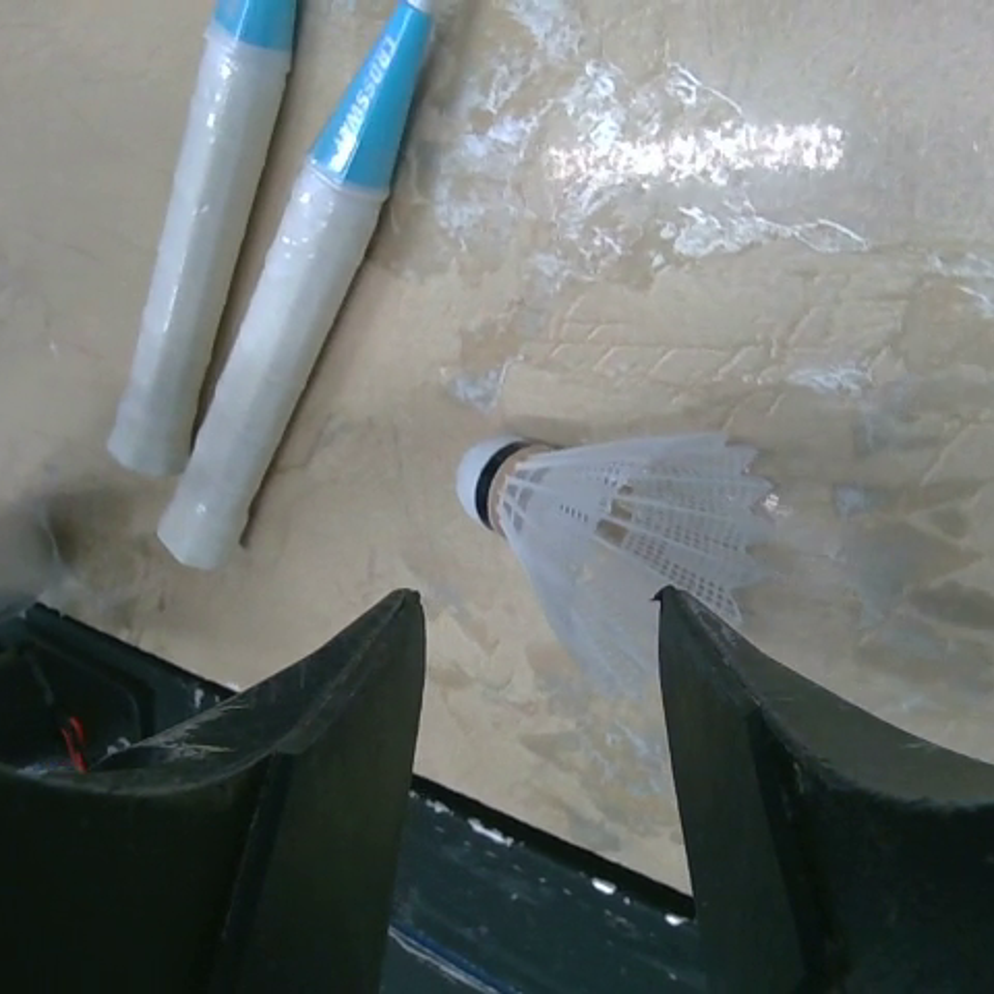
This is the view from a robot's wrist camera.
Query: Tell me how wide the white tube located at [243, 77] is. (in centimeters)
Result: 2.4 centimeters.
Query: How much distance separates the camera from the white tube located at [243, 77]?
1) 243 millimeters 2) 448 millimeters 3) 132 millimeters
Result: 1) 243 millimeters
